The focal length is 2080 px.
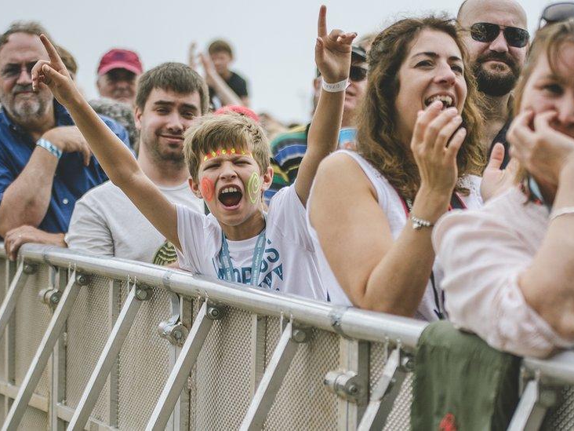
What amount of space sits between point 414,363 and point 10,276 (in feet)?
19.2

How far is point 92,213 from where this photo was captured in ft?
31.6

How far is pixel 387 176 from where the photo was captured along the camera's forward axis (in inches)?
233

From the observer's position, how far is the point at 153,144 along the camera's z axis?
394 inches

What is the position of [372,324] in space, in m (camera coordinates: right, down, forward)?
(0.20, 0.26, 4.99)

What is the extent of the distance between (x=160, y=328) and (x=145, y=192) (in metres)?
0.83

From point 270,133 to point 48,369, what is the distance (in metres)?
10.7

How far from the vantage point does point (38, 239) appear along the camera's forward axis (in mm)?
10094

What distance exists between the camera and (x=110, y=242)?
9643mm

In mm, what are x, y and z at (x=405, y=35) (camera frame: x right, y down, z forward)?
(363, -553, 6420)

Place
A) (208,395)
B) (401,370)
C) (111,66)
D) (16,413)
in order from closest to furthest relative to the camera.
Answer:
(401,370)
(208,395)
(16,413)
(111,66)

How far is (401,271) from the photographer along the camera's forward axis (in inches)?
204

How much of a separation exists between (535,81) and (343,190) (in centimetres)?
137

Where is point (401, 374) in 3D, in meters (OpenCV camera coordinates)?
(0.27, 0.37, 4.90)

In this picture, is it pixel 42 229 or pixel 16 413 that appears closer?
pixel 16 413

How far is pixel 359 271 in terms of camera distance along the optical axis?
5.45 metres

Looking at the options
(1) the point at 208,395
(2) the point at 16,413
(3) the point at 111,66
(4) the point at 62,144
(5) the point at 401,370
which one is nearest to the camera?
(5) the point at 401,370

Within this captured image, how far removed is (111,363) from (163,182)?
7.13ft

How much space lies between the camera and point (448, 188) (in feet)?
17.2

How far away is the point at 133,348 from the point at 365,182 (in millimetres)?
2553

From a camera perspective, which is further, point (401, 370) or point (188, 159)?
point (188, 159)

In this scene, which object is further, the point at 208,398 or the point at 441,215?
the point at 208,398

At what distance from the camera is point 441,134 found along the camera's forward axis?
5042 mm
